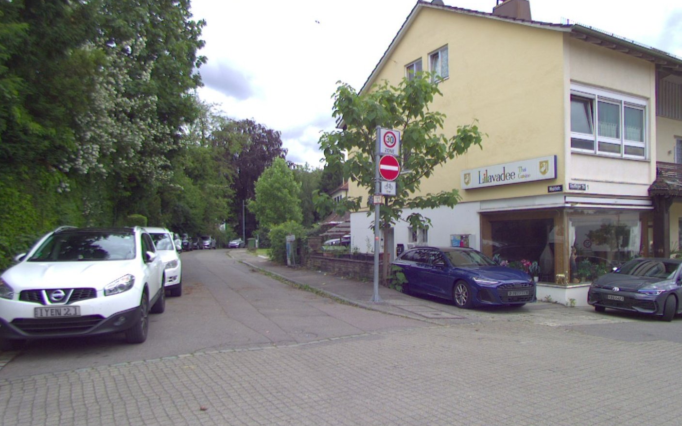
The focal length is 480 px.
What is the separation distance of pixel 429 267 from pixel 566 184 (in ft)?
13.8

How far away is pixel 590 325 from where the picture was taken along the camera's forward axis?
365 inches

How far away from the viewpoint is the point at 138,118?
42.9ft

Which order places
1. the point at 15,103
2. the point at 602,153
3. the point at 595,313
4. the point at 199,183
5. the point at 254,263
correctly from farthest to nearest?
the point at 199,183
the point at 254,263
the point at 602,153
the point at 595,313
the point at 15,103

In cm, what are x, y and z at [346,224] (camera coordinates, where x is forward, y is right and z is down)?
(2478, 32, 57)

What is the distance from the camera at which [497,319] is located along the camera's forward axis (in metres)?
9.51

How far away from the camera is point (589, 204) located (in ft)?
43.7

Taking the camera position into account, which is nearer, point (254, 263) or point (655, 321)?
point (655, 321)

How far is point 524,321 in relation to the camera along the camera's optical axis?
30.9 ft

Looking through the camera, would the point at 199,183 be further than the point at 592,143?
Yes

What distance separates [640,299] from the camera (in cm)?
1101

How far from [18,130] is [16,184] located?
0.98m

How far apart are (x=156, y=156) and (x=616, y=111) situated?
13.9 metres

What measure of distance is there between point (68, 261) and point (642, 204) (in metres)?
15.1

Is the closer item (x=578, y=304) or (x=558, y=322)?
(x=558, y=322)

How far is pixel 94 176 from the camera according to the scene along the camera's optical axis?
1255 cm

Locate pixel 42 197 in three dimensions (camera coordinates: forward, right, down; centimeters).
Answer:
(985, -605, -29)

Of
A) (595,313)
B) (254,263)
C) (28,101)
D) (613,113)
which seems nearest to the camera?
(28,101)

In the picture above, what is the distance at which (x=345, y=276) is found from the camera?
15943 mm

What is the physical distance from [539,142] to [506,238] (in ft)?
19.2

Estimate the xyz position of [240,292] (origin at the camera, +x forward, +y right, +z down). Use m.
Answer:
(12.37, -2.59, 1.98)

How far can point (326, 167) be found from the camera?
14416 millimetres

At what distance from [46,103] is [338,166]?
7.46 meters
